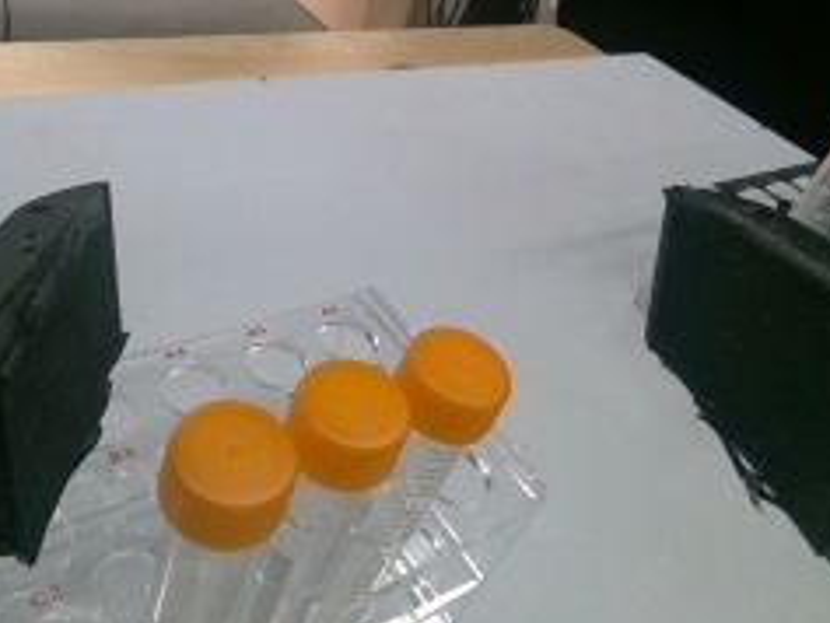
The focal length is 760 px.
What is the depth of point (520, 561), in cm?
25.3
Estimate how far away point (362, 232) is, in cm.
38.0
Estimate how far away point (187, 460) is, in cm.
11.4
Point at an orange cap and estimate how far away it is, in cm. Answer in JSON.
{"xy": [229, 474], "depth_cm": 11.4}
